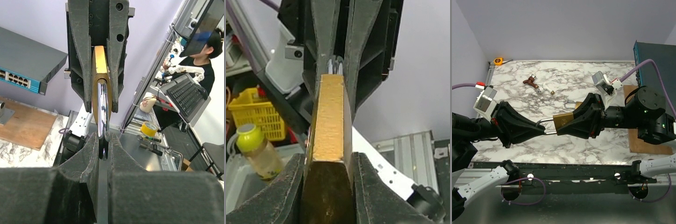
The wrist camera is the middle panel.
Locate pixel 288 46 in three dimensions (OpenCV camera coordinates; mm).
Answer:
(-36, -48, 252)

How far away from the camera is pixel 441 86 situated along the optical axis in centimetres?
75.5

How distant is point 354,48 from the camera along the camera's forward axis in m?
0.19

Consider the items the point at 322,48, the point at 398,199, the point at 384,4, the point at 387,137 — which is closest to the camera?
the point at 398,199

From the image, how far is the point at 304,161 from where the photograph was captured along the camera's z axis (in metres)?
0.13

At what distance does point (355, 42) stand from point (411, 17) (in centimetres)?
50.7

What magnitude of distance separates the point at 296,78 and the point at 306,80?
11.68 inches

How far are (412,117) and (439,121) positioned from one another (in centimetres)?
6.6

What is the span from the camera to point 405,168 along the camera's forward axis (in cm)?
79.0

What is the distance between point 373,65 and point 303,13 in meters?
0.06

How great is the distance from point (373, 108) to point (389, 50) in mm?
585

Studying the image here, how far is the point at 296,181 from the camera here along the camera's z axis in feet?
0.35

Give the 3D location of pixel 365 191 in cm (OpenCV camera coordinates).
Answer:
(0.8, 2.3, 9.9)

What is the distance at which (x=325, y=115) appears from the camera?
0.359 ft

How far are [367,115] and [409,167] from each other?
157mm

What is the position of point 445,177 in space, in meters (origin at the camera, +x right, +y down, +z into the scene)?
(0.232, 0.141, 0.735)

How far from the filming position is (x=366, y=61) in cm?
21.2

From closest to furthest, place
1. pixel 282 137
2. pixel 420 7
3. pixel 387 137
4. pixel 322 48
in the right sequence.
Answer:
pixel 322 48 → pixel 420 7 → pixel 387 137 → pixel 282 137

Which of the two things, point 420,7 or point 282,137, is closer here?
point 420,7

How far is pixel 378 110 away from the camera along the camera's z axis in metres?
0.82

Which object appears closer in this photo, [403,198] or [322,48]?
[322,48]

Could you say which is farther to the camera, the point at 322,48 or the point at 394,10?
the point at 394,10

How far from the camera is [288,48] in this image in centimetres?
25.1
